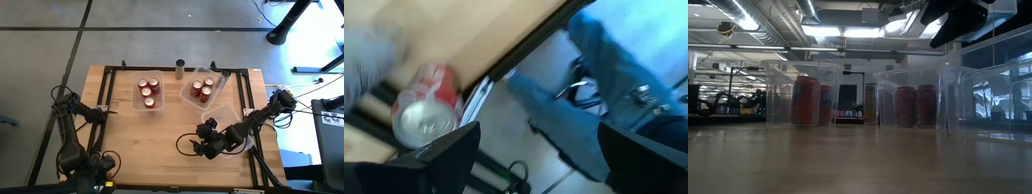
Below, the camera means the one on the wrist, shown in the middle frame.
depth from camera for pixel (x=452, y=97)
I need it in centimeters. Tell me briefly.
Pixel (x=452, y=97) lies at roughly 17.8 cm from the camera.
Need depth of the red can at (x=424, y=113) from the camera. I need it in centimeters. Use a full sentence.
The red can at (x=424, y=113) is at a depth of 15.8 cm.
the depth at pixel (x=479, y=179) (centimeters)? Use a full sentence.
Seen from the camera, pixel (x=479, y=179) lies at a depth of 39.2 cm.
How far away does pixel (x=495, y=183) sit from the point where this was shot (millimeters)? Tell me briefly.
The distance between the lens and pixel (x=495, y=183) is 412 mm.
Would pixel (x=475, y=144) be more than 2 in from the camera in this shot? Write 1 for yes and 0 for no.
1
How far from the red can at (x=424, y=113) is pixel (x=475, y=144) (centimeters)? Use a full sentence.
The 3D distance between pixel (x=475, y=144) and the red can at (x=424, y=113) comes to 8.7 cm.
